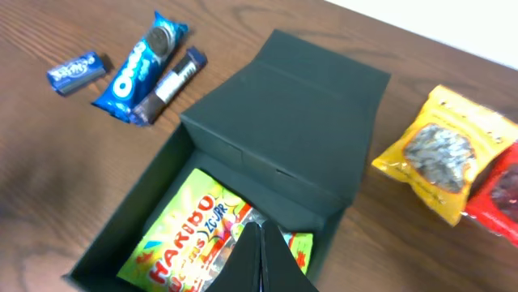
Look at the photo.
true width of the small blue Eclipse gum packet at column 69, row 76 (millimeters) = 43
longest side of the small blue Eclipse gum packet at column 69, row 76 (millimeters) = 77
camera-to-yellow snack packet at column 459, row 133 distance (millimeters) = 327
